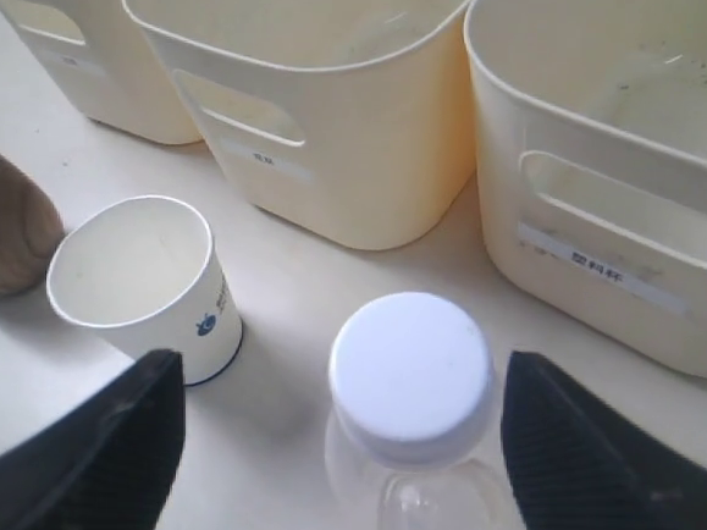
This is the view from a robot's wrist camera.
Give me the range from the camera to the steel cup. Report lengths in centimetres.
Not in this picture.
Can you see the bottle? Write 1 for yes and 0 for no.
1
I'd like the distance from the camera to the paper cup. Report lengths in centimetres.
32.7 centimeters.
